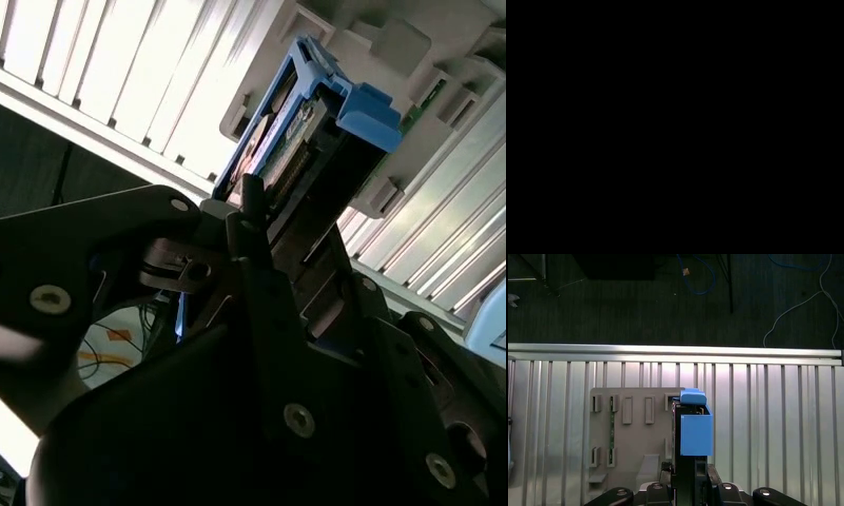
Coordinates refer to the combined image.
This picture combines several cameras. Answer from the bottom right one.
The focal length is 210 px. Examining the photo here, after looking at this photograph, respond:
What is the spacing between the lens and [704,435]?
0.400 feet

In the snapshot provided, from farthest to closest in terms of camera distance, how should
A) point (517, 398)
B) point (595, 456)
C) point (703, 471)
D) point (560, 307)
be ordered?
point (560, 307), point (517, 398), point (595, 456), point (703, 471)

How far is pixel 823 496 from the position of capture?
453 millimetres

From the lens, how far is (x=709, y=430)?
0.401ft

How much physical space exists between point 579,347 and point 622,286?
3.231 feet

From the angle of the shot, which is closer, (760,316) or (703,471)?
(703,471)

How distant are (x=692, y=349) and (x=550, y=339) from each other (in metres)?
1.135

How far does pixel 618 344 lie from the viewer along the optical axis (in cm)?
125.4

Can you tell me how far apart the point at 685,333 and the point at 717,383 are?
2.861ft

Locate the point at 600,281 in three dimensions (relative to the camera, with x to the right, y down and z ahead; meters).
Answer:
(-0.468, -0.628, 1.274)

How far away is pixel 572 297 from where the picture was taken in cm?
126.1

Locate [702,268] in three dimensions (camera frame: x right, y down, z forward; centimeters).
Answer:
(16.6, -72.3, 130.5)

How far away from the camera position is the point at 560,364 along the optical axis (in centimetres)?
44.4

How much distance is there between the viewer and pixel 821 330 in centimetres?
132.0

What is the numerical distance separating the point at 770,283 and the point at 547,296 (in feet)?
4.583

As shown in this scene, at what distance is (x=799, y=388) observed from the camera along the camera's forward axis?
0.466m

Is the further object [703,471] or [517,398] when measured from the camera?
[517,398]
